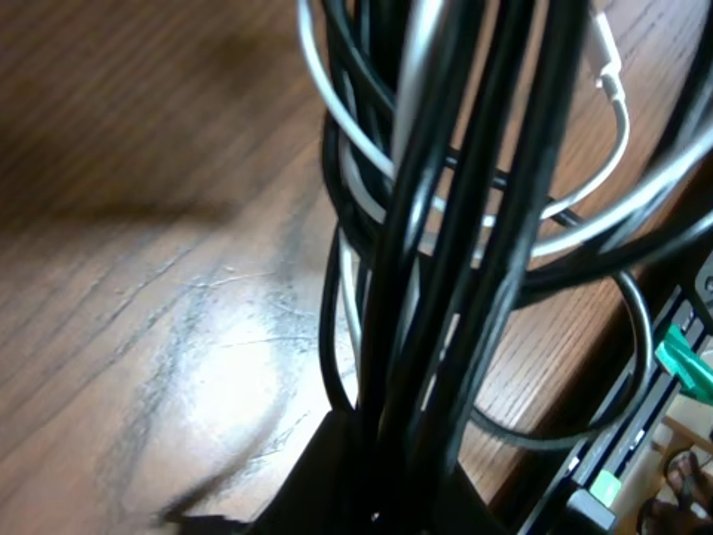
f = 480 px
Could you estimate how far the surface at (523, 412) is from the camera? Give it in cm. 26.6 cm.
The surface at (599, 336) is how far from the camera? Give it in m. It's 0.282 m away.
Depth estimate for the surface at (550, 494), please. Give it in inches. 10.2 in, roughly.
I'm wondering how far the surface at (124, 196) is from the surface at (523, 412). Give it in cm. It's about 22.5 cm.
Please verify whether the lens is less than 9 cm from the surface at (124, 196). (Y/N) N.
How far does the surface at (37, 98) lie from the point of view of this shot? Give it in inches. Roughly 5.9 in from the viewpoint.
